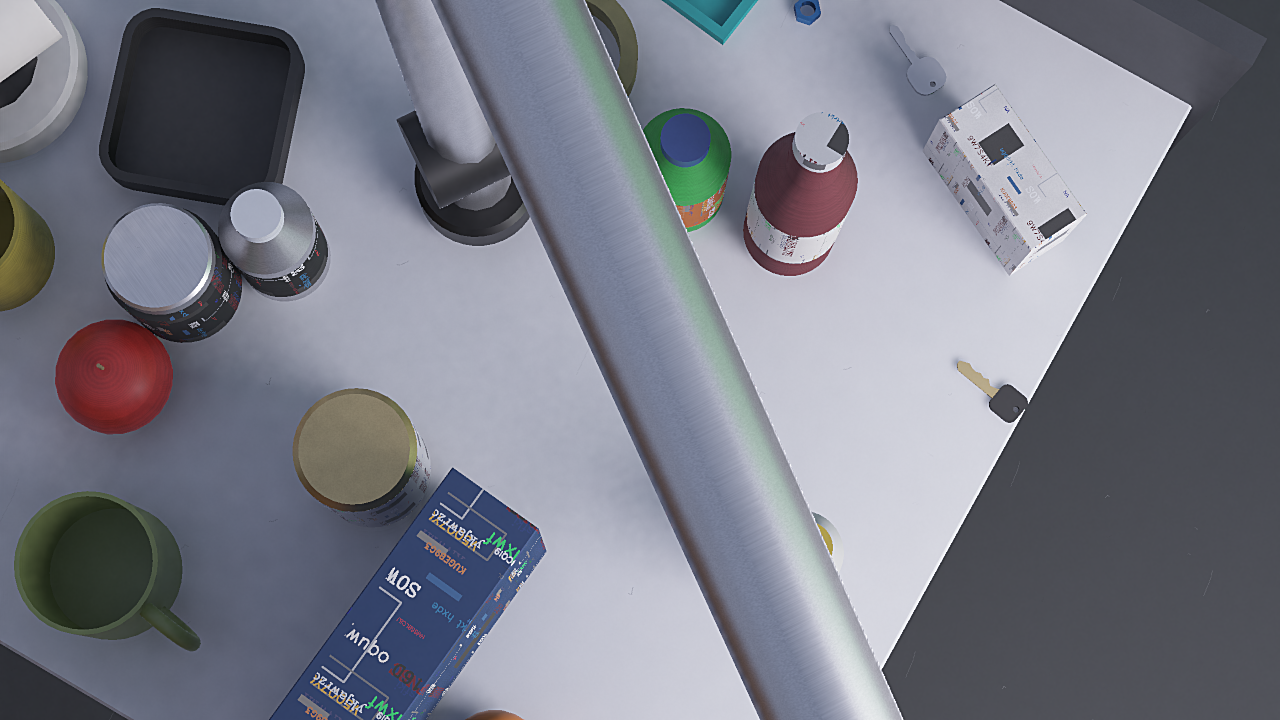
Operator: If I'm looking through this camera, how far away is the key near x=998, y=396? Answer in meters.
Robot: around 1.44 m
Operator: In this picture, how far from the camera is the jar near x=171, y=272? Answer in meters.
Robot: around 1.34 m
Operator: What's the distance from my viewpoint to the mug near x=101, y=569? Answer in meters.
Robot: around 1.41 m
Operator: What's the depth to the bottle near x=274, y=241? Answer in meters.
Robot: around 1.34 m
Operator: Checking: how far is the spot at x=918, y=433 from my camera right now? Answer in meters.
Robot: around 1.43 m
